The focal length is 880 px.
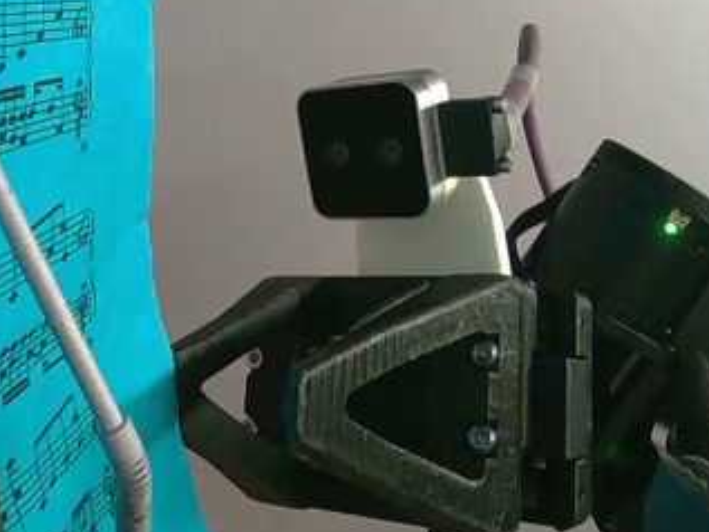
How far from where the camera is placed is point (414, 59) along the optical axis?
0.60 metres

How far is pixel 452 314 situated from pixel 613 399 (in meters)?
0.12

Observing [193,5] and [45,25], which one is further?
[193,5]

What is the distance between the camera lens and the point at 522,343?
0.740 ft

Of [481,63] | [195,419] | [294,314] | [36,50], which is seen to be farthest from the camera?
[481,63]

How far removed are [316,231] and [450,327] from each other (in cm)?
44.2

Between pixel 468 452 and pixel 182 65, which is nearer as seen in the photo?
pixel 468 452

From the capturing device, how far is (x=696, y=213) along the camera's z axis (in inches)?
11.44

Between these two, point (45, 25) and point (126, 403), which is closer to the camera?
point (45, 25)

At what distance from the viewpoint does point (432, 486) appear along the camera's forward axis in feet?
0.65

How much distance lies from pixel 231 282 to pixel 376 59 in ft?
0.64

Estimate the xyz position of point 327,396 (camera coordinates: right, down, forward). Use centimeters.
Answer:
(-0.6, 2.6, 17.7)

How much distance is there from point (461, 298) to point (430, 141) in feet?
0.19

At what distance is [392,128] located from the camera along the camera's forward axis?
0.25 metres

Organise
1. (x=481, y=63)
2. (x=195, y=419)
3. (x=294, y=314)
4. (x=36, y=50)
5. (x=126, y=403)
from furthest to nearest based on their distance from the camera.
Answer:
(x=481, y=63) > (x=294, y=314) > (x=195, y=419) > (x=126, y=403) > (x=36, y=50)

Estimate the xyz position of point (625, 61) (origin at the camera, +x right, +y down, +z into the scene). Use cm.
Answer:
(18.5, -14.0, 59.9)

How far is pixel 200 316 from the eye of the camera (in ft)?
2.15

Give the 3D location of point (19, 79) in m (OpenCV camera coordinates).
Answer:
(-0.049, -0.027, 0.122)

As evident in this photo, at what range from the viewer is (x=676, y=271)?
0.29 meters

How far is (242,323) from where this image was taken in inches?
8.76

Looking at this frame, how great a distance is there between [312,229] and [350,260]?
36 millimetres

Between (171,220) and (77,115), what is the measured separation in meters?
0.52

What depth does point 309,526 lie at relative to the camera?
0.71 m
